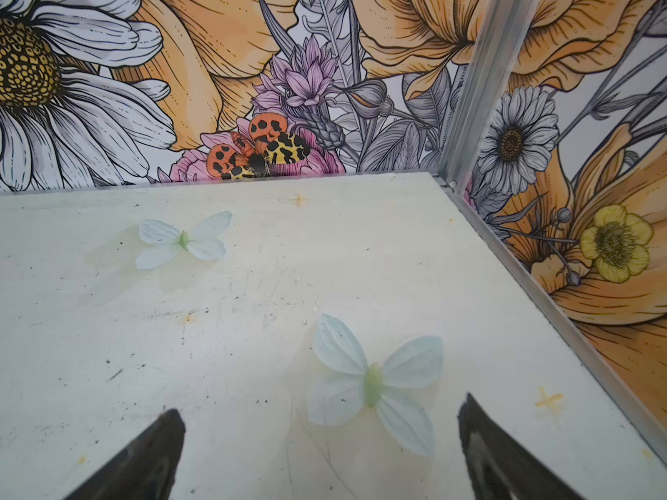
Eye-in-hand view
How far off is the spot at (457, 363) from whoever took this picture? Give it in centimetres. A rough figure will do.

22 centimetres

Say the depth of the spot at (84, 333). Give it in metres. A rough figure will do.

0.22 metres

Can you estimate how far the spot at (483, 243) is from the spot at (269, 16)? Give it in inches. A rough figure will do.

13 inches

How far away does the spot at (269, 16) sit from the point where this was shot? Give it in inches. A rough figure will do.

13 inches

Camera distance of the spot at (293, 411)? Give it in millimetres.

187 millimetres

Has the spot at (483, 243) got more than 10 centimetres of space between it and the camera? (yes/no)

yes

